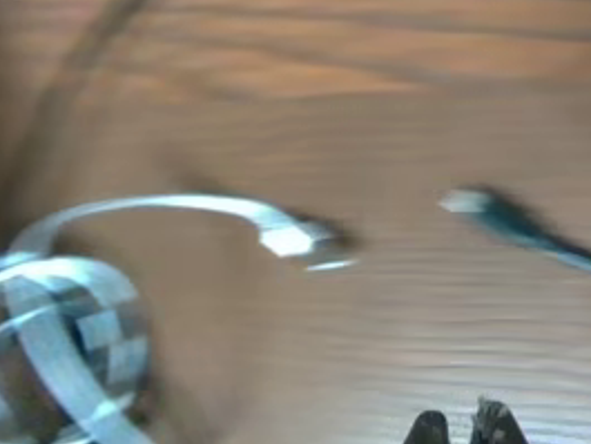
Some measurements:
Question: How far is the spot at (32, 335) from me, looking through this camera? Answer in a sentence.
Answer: The image puts the spot at (32, 335) at a depth of 33.0 cm.

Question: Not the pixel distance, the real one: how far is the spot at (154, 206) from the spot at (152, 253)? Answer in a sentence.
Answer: The spot at (152, 253) lies at a distance from the spot at (154, 206) of about 1.9 cm.

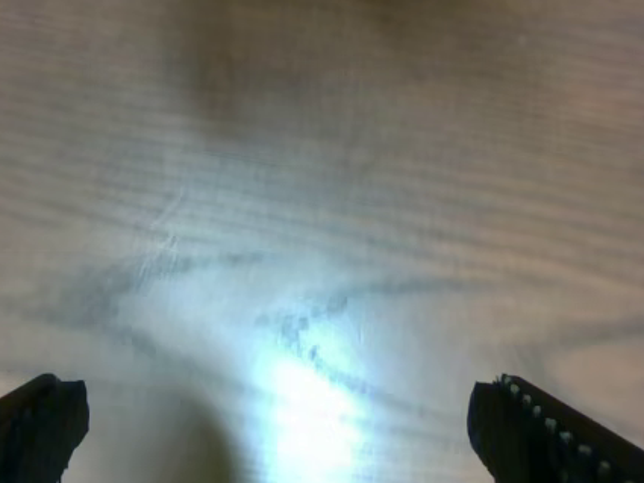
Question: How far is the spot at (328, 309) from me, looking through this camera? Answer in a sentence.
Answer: The image puts the spot at (328, 309) at a depth of 22.1 cm.

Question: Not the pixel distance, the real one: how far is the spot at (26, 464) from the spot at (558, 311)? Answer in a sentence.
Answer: The spot at (558, 311) lies at a distance from the spot at (26, 464) of about 21.7 cm.

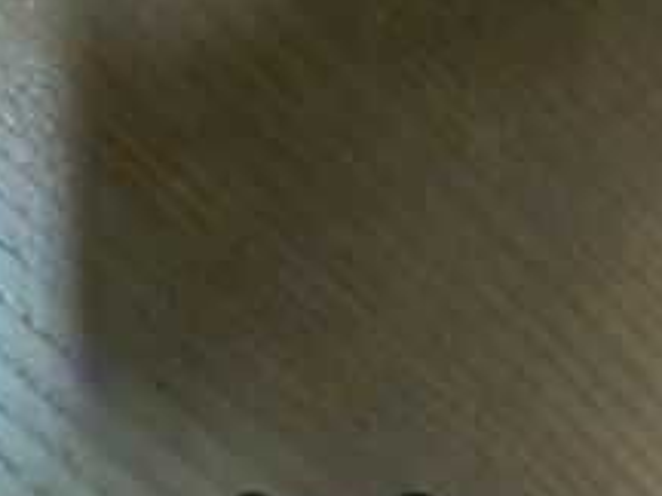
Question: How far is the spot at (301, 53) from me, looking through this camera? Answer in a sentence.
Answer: The image puts the spot at (301, 53) at a depth of 15.2 cm.

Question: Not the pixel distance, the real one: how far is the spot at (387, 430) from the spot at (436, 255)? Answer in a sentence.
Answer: The spot at (436, 255) lies at a distance from the spot at (387, 430) of about 3.0 cm.

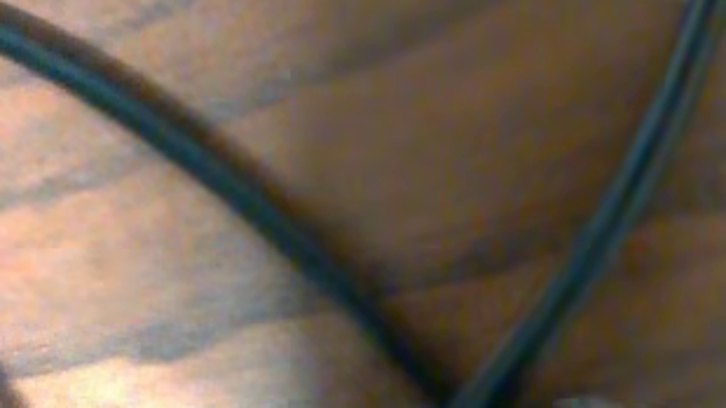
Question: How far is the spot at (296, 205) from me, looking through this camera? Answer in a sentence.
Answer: The image puts the spot at (296, 205) at a depth of 10.0 cm.

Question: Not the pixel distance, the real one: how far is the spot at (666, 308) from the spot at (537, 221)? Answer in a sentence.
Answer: The spot at (537, 221) lies at a distance from the spot at (666, 308) of about 1.9 cm.

